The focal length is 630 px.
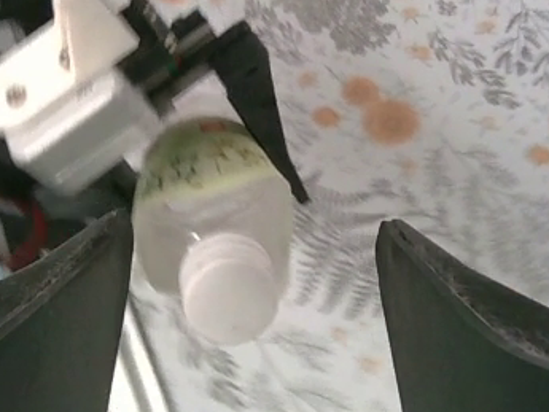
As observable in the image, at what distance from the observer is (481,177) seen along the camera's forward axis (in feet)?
1.626

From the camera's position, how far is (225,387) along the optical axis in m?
0.462

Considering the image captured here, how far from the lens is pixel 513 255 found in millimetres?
466

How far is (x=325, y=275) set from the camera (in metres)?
0.484

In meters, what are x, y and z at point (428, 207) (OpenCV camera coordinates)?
(0.120, 0.001, 0.492)

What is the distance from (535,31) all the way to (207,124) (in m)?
0.379

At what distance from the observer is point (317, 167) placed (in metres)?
0.524

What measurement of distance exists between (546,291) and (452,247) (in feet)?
0.231

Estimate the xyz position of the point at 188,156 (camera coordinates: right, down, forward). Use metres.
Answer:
(-0.036, -0.021, 0.259)

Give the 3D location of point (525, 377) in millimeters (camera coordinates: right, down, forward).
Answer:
(26, 18, 68)

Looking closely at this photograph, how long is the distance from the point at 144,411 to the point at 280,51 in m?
0.332

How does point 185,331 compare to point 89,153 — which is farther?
point 185,331

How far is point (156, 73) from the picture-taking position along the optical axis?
19.2 cm

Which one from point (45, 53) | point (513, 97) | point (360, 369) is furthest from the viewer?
point (513, 97)

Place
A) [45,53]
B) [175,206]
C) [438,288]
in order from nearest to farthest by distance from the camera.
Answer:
[438,288]
[45,53]
[175,206]

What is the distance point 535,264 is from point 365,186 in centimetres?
13.8

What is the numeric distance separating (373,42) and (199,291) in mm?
432

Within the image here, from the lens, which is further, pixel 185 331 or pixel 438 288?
pixel 185 331

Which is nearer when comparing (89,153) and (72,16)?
(72,16)

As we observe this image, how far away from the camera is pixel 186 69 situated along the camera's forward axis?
239mm

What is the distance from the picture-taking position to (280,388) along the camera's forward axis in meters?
0.455

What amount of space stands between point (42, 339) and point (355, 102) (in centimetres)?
47.8

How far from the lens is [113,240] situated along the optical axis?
0.131 metres
